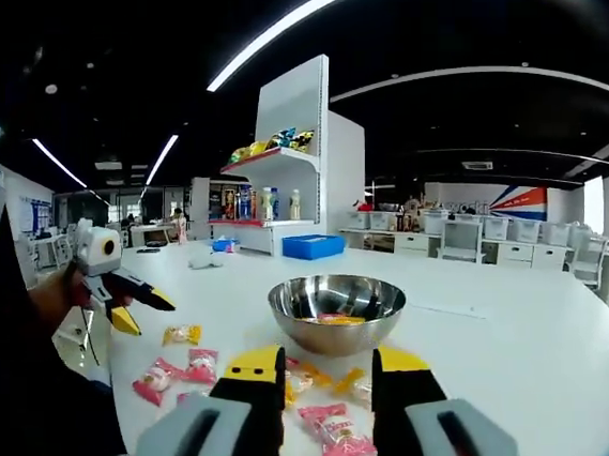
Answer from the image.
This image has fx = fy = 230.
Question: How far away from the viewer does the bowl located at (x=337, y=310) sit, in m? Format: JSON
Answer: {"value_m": 0.369}

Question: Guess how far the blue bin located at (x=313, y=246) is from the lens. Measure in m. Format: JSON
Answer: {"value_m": 0.992}

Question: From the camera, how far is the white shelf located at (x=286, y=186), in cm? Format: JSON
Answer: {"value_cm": 141.1}

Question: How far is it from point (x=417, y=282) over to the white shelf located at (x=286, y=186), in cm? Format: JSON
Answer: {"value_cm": 101.3}

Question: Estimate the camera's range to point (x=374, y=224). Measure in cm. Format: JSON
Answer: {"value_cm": 271.2}

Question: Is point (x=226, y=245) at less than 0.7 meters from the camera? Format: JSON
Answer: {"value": false}

